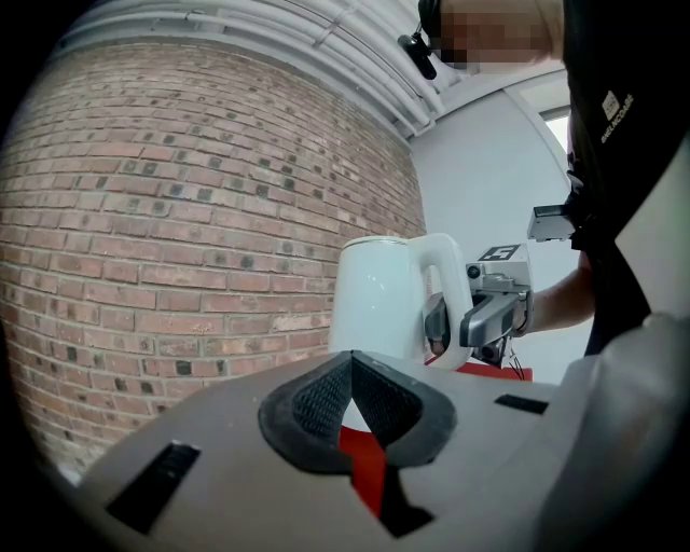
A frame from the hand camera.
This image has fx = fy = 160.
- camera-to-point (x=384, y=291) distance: 18.7 centimetres.
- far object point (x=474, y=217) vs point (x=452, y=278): Point (x=474, y=217).
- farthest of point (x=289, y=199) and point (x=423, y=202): Point (x=423, y=202).
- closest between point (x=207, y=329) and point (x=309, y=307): Point (x=207, y=329).
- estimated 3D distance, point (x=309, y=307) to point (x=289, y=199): 36.8 centimetres.
